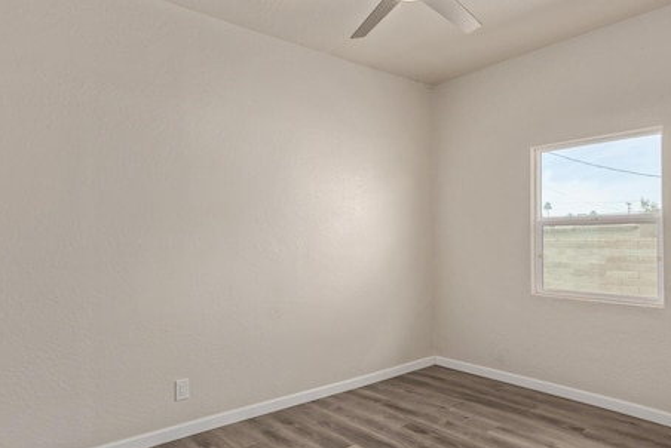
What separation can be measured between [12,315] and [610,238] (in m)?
3.86

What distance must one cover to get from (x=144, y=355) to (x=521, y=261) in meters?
2.98

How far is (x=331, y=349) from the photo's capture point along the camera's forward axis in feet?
12.3

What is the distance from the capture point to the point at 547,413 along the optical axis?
3219 millimetres

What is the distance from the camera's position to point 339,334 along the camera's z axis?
12.5 feet

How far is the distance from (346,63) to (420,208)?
5.11 feet

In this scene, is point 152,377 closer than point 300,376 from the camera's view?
Yes

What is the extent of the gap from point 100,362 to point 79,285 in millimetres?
464

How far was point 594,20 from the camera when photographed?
322cm

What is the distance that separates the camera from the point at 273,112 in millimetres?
3451

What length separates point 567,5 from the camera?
9.85ft

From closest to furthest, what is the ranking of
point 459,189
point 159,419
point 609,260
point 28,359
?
point 28,359 < point 159,419 < point 609,260 < point 459,189

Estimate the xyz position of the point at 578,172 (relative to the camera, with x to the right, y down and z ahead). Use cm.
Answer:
(191, -40, 357)

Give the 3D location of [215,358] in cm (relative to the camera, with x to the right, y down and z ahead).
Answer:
(-81, 92, 310)

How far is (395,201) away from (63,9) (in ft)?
9.41

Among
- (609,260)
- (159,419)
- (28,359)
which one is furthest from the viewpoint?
(609,260)

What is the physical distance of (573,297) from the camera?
11.5ft

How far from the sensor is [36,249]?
97.0 inches

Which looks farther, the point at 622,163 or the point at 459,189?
the point at 459,189

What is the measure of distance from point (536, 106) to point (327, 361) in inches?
107

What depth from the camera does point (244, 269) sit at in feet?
10.7

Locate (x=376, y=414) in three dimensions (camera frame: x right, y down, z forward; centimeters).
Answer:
(30, 138, 326)

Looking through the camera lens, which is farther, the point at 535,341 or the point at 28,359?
the point at 535,341
